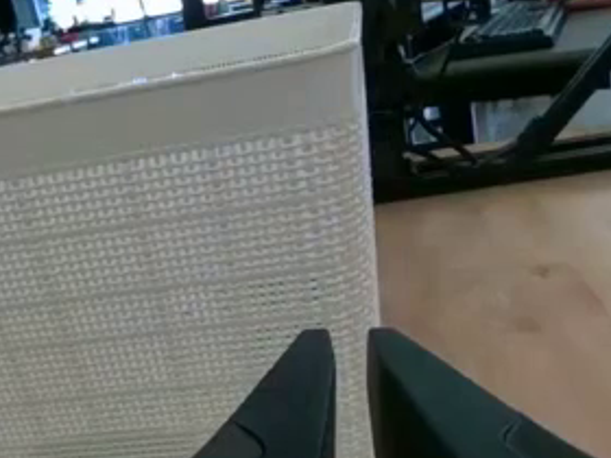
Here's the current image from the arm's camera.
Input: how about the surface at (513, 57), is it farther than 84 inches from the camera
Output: No.
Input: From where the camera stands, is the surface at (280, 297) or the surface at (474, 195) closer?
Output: surface at (280, 297)
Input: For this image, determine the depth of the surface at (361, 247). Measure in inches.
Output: 10.5
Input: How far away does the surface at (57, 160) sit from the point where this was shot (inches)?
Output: 9.6
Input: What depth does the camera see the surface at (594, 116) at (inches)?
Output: 32.4
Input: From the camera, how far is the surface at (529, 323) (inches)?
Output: 19.0
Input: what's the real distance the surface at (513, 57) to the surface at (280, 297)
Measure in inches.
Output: 36.8
